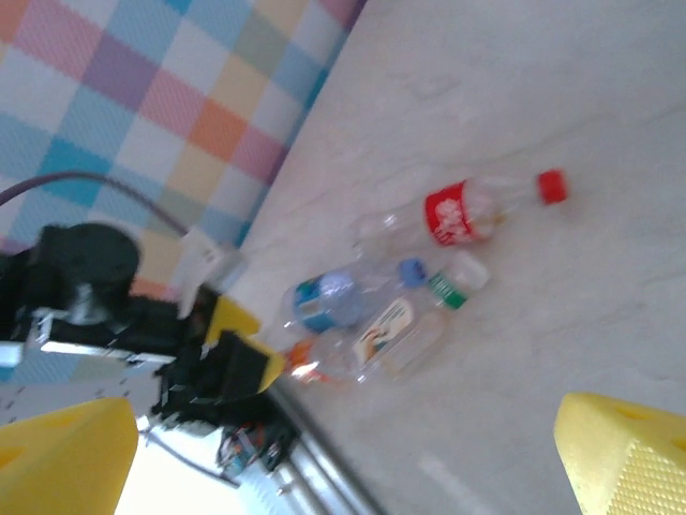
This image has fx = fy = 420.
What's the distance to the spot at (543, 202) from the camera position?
37.6 cm
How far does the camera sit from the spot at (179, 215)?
77.8 cm
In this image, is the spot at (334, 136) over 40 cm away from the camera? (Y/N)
Y
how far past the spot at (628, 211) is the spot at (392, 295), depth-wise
10.7 cm
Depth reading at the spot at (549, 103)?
44.0 cm
